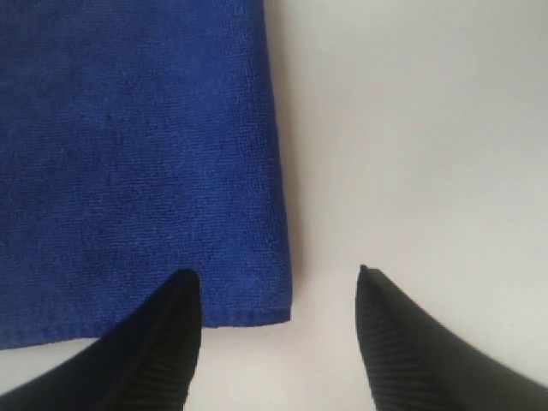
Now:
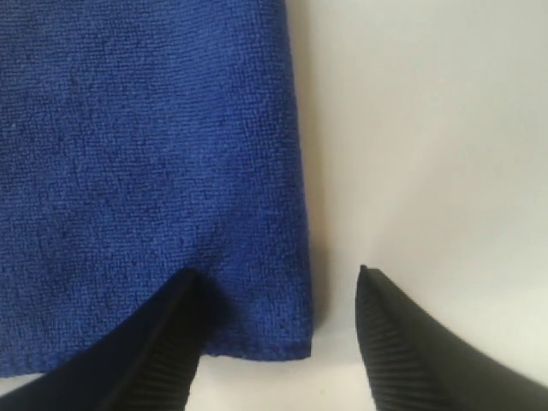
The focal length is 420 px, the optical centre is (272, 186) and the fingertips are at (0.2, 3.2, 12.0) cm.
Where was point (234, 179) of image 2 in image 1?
[230, 188]
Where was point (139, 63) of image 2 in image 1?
[159, 103]
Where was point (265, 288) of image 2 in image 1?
[258, 269]
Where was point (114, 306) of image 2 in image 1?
[138, 286]
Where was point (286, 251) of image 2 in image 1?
[272, 240]
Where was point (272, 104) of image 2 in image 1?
[260, 133]
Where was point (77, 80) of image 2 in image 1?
[112, 115]
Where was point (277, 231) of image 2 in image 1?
[265, 226]
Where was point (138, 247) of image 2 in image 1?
[157, 240]
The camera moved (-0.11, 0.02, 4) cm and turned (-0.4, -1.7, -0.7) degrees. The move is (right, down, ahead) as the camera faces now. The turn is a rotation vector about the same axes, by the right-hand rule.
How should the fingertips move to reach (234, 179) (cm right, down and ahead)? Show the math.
In image 1: (230, 188)
Lens distortion: small
With the camera's turn undone = (230, 188) rotated by (0.4, 1.7, 0.7) degrees = (243, 185)
Parallax in x = 243 - 234 = 9 px, too small to triangulate
Depth by eye ≈ 11.3 cm
Right of the camera = (x - centre x) · depth / focal length = (234 - 272) · 11.3 / 420 = -1.0 cm
Down from the camera = (y - centre y) · depth / focal length = (179 - 186) · 11.3 / 420 = -0.2 cm
Offset = (right, down, depth) - fingertips = (-1.0, -0.2, 11.3) - (0.2, 3.2, 12.0) = (-1.2, -3.4, -0.7) cm
If I closed now, would that point be between the fingertips? no
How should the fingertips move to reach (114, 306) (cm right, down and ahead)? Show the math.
In image 1: (138, 286)
Lens distortion: small
With the camera's turn undone = (138, 286) rotated by (0.4, 1.7, 0.7) degrees = (151, 280)
Parallax in x = 151 - 114 = 37 px
Pixels from centre = 151 - 272 = -121 px
Depth = (focal length · move right - pixels from centre · move ahead) / parallax = (420 · (-0.11) - (-121) · 4) / 37 = (-46.2 - (-484)) / 37 = 437.8 / 37 = 11.8 cm
Right of the camera = (x - centre x) · depth / focal length = (114 - 272) · 11.8 / 420 = -4.4 cm
Down from the camera = (y - centre y) · depth / focal length = (306 - 186) · 11.8 / 420 = 3.4 cm
Offset = (right, down, depth) - fingertips = (-4.4, 3.4, 11.8) - (0.2, 3.2, 12.0) = (-4.6, 0.2, -0.2) cm
If I closed now, would that point be between the fingertips? maybe
